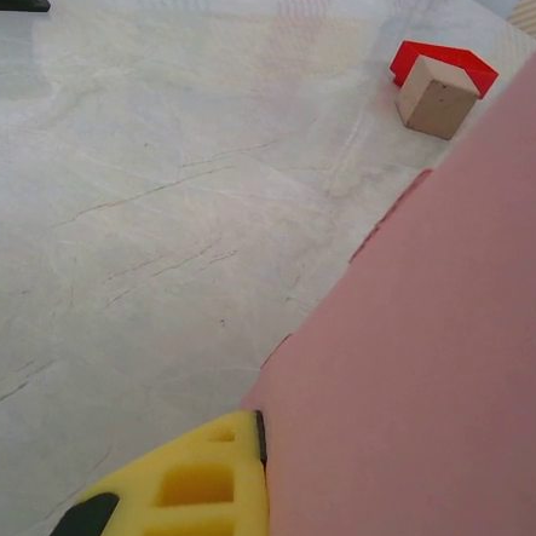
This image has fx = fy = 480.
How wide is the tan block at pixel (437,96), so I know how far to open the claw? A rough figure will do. Around 4 centimetres
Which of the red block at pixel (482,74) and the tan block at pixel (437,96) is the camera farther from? The red block
